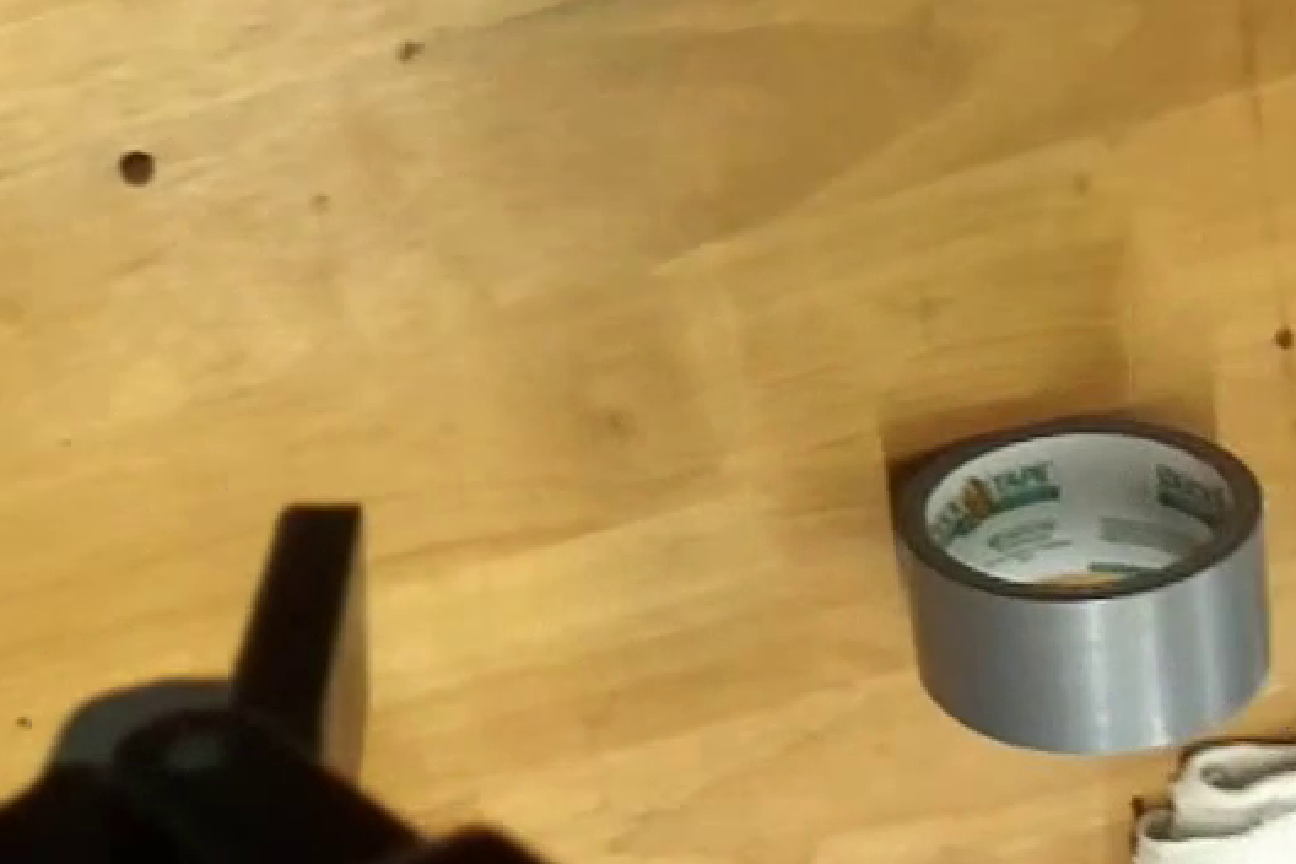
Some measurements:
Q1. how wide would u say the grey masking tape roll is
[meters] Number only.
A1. 0.085

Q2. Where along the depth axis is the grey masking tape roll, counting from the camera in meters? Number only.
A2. 0.492

